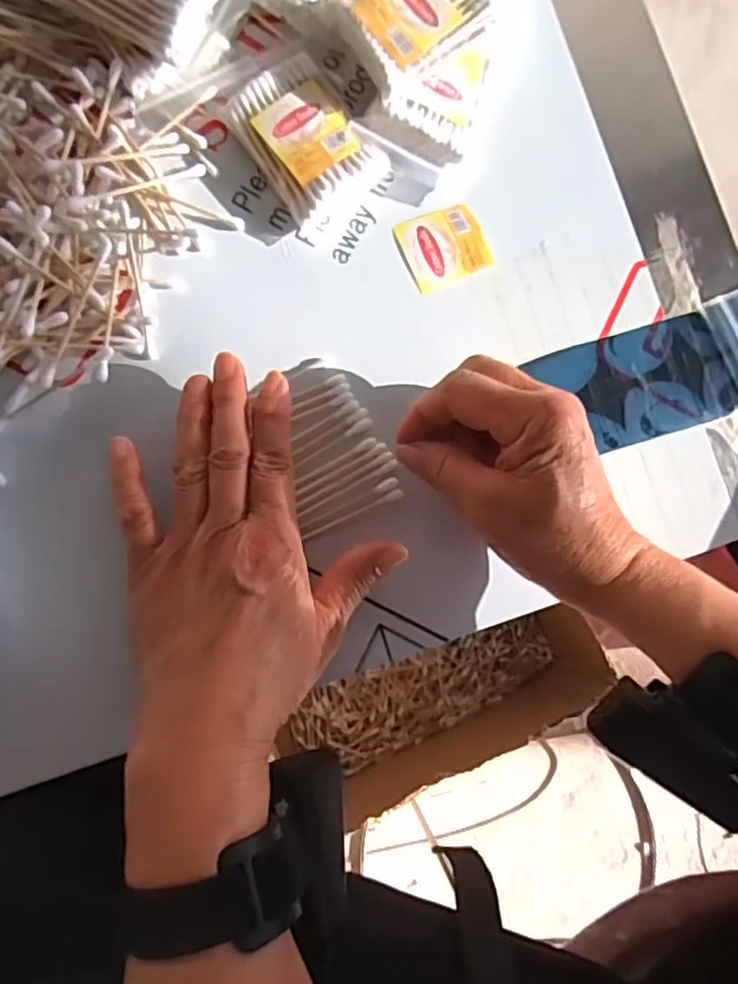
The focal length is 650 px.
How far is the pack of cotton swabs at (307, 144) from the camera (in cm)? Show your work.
Edges: (250, 81), (345, 217)
True size ~ 8.5 cm
Size in the image = sqrt((345 - 250)**2 + (217 - 81)**2) = 166 px
Depth = focal length * true size / size in the image = 650 * 8.5 / 166 = 33.3 cm
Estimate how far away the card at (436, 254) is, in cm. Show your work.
Edges: (404, 263), (481, 228)
True size ~ 4.5 cm
Size in the image = sqrt((481 - 404)**2 + (263 - 228)**2) = 85 px
Depth = focal length * true size / size in the image = 650 * 4.5 / 85 = 34.4 cm
